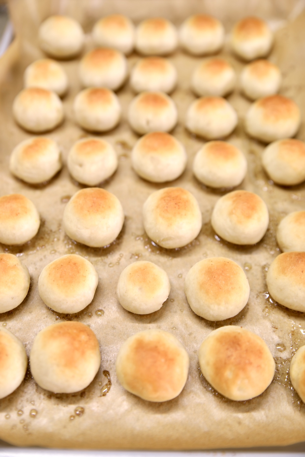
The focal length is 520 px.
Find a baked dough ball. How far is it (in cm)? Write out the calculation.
Location: (237, 363)
Endpoints: (207, 336), (266, 388)
Size in the image = √((266 − 207)² + (388 − 336)²) = 79 px
Real size ≈ 4.4 cm
Distance from the camera = focal length × real size / size in the image = 520 × 4.4 / 79 = 29.0 cm
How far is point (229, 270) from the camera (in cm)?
32.4
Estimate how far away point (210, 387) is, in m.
0.300
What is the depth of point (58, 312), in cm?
32.7
